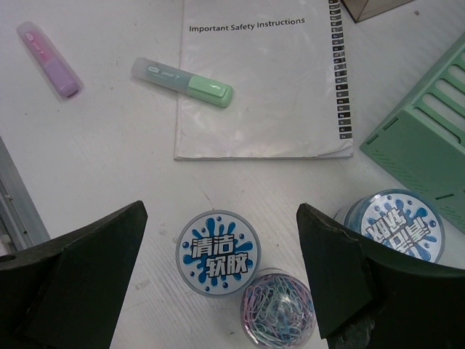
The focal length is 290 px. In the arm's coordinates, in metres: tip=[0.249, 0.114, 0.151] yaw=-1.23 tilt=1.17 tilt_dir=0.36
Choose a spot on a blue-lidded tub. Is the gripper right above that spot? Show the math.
Blue-lidded tub: at (217, 251)
Spot straight below the gripper: (226, 225)
Offset right in the image ≈ -0.007 m
Offset up in the image ≈ -0.020 m
Image right, in the arm's axes = (cos(yaw), sin(yaw)) = (cos(-1.23), sin(-1.23)) = (0.334, -0.942)
Image up, in the arm's axes = (-sin(yaw), cos(yaw)) = (0.942, 0.334)
Move = offset right · image right + offset up · image up = -0.007 · (0.334, -0.942) + (-0.020) · (0.942, 0.334) = (-0.021, 0.000) m
Goal = tip + move = (0.249, 0.114) + (-0.021, 0.000) = (0.228, 0.114) m
Length of the move = √((-0.021)² + 0.000²) = 0.021 m
Lined up (within 0.02 m)? 0.021 ≥ 0.02, so no
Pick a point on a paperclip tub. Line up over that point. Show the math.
Paperclip tub: at (279, 305)
Spot straight below the gripper: (226, 225)
Offset right in the image ≈ 0.041 m
Offset up in the image ≈ -0.059 m
Image right, in the arm's axes = (cos(yaw), sin(yaw)) = (cos(-1.23), sin(-1.23)) = (0.334, -0.942)
Image up, in the arm's axes = (-sin(yaw), cos(yaw)) = (0.942, 0.334)
Move = offset right · image right + offset up · image up = 0.041 · (0.334, -0.942) + (-0.059) · (0.942, 0.334) = (-0.042, -0.058) m
Goal = tip + move = (0.249, 0.114) + (-0.042, -0.058) = (0.207, 0.056) m
Length of the move = √((-0.042)² + (-0.058)²) = 0.072 m
Lined up before moving (within 0.02 m)? 0.072 ≥ 0.02, so no
